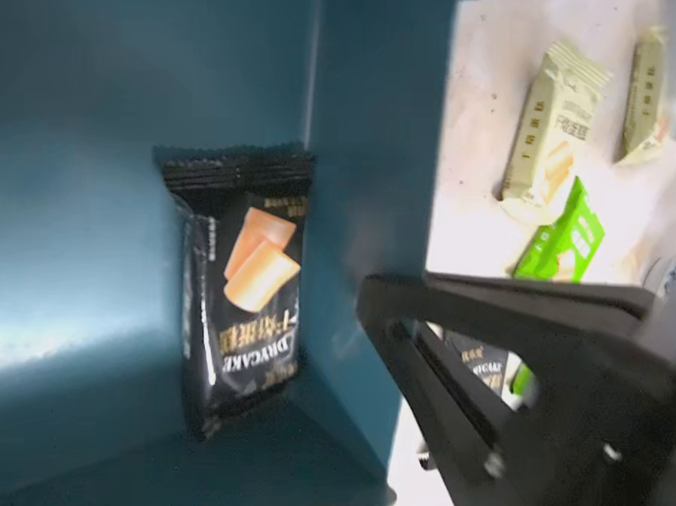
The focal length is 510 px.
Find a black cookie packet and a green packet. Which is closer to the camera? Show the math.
Black cookie packet: pixel (240, 193), depth ≈ 16.9 cm
Green packet: pixel (557, 259), depth ≈ 29.7 cm
Compare the depths: 16.9 < 29.7
Closer: black cookie packet
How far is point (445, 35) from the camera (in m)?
0.142
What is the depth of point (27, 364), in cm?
14.8
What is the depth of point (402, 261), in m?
0.160
